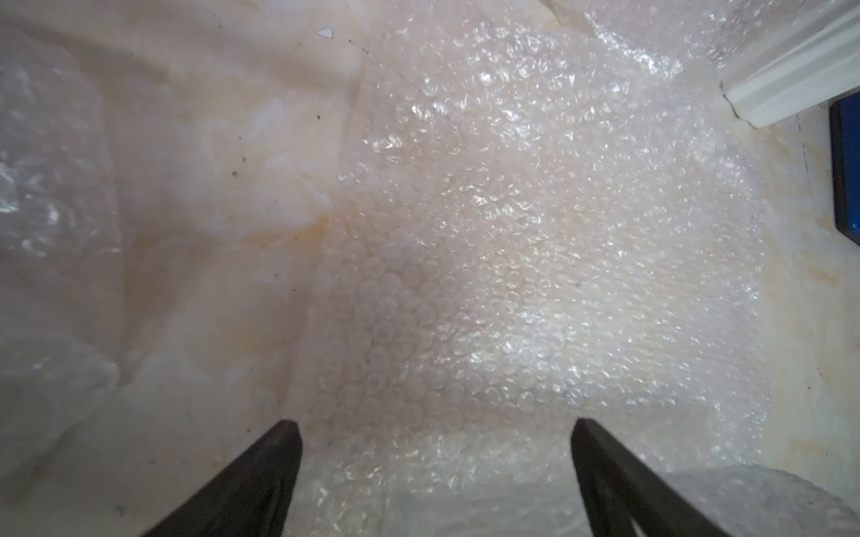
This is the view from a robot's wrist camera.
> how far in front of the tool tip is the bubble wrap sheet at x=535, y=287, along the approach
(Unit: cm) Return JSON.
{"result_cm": 8.3}
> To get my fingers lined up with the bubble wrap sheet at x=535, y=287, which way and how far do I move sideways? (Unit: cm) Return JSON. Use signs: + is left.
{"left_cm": -5.8}
